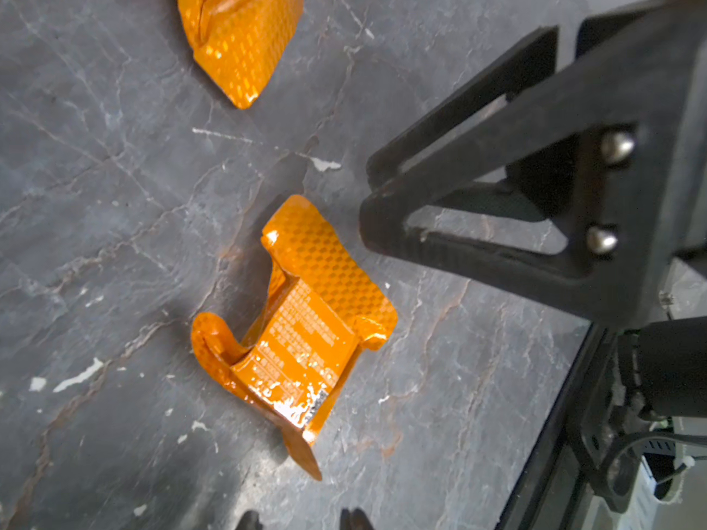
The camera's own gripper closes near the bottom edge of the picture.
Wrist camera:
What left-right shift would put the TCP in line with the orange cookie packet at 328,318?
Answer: 0.010 m to the right to line up with the orange cookie packet at 328,318.
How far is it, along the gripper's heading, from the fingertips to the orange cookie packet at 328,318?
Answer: Roughly 0.055 m ahead of the tips.
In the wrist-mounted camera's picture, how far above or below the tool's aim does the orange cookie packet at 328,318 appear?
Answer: I'd say 0.028 m up.
